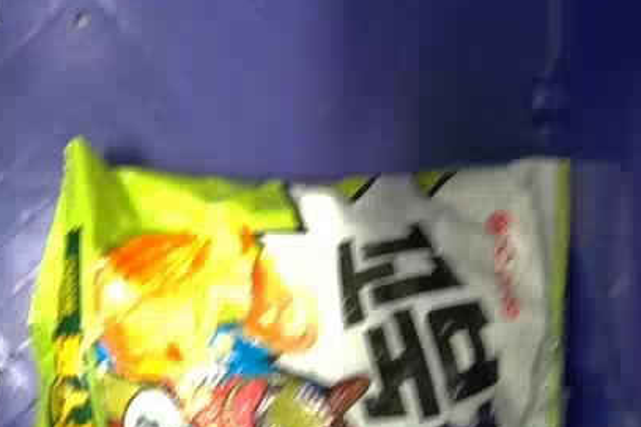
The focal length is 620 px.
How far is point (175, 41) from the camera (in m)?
0.328
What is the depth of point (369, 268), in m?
0.251
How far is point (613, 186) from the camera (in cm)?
23.4
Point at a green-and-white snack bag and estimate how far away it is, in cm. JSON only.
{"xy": [289, 355], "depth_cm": 24.9}
